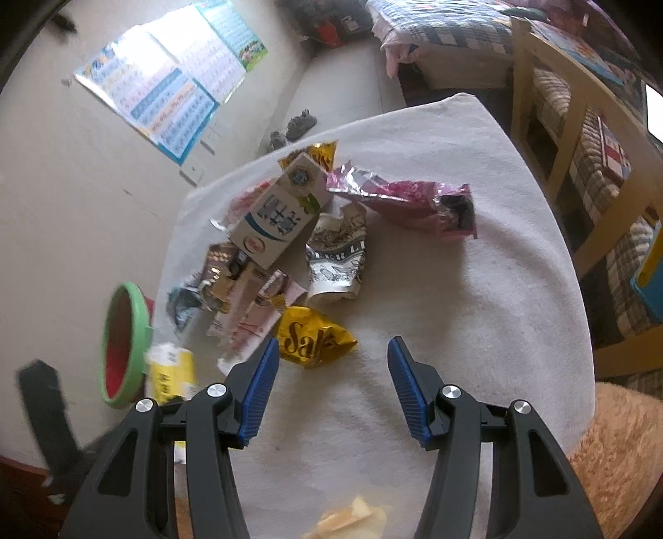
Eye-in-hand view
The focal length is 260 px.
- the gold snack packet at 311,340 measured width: 4 cm
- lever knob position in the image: lever knob not visible
